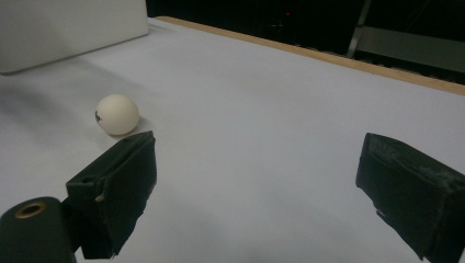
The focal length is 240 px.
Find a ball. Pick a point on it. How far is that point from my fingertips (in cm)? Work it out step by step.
Where the fingertips would meet: at (250, 145), depth: about 11.2 cm
Ball: at (117, 115), depth: about 22.0 cm
Ahead = object depth - fingertip depth = 22.0 - 11.2 = 10.8 cm
Right of the fingertips: about -11.5 cm
Down from the fingertips: about -2.1 cm
Straight-line distance = sqrt(ahead^2 + right^2 + down^2) = sqrt(10.8^2 + (-11.5)^2 + (-2.1)^2) = 15.9 cm
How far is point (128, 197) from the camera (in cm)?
7.4
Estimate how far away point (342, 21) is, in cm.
155.9
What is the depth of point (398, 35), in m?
1.405
